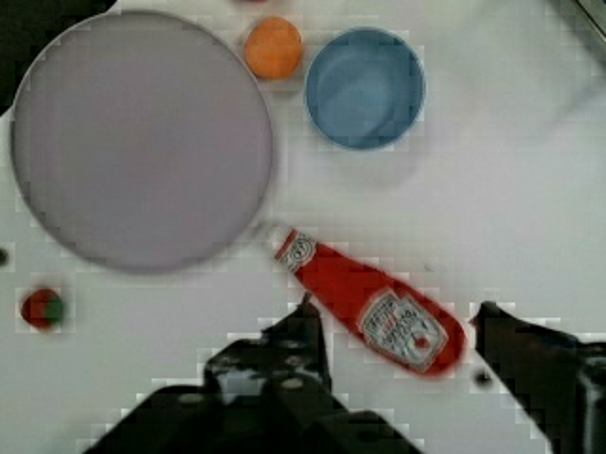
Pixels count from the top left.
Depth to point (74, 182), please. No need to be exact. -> about 0.54 meters
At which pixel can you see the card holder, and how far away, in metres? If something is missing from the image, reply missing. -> missing
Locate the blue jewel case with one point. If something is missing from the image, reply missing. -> missing
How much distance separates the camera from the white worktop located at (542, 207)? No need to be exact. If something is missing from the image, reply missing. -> about 0.58 meters
